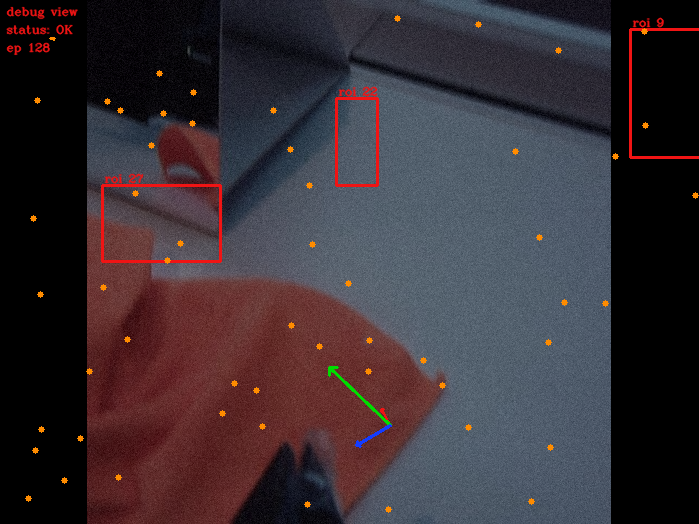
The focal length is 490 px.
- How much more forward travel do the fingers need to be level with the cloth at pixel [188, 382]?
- 5.2 inches more.
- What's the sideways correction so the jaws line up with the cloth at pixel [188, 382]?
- Close to 3.1 inches to the left.
